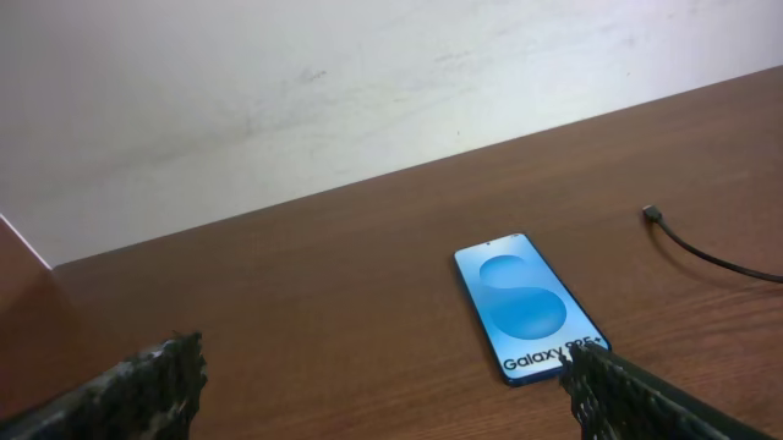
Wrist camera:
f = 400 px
| the phone approach depth from the fingertips | 17 cm |
| the phone offset left or right of the fingertips | right 11 cm |
